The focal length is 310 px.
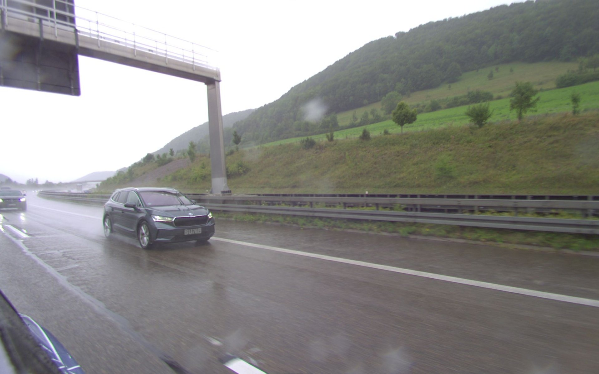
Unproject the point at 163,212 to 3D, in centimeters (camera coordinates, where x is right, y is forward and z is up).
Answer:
(-428, 1014, -84)

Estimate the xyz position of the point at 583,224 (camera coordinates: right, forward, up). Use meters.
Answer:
(6.49, 7.00, -0.84)

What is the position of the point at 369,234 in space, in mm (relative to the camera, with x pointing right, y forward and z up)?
(2532, 10526, -1607)

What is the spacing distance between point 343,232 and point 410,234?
2.40 metres

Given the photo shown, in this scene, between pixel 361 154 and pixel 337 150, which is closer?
pixel 361 154

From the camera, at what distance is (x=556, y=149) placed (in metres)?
29.7

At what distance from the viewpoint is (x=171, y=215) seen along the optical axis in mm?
10029

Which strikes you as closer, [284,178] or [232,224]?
[232,224]

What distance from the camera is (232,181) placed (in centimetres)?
5991

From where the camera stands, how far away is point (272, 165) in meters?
59.7

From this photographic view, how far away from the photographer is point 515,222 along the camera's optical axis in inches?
309

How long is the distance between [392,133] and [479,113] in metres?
15.3

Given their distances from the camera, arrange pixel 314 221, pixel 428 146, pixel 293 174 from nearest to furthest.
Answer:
1. pixel 314 221
2. pixel 428 146
3. pixel 293 174

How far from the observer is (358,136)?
52255 mm

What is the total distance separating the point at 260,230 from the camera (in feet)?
47.1

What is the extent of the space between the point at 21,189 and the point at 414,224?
23.2 m

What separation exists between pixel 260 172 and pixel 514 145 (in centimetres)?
3930

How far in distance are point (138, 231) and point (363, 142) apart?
43.9 metres

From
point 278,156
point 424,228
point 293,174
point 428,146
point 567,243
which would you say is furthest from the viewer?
point 278,156

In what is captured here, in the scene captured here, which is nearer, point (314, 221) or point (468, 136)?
point (314, 221)

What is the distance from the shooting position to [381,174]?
125 ft

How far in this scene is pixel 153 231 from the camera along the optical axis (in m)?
10.0

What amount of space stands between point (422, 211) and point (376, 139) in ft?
133
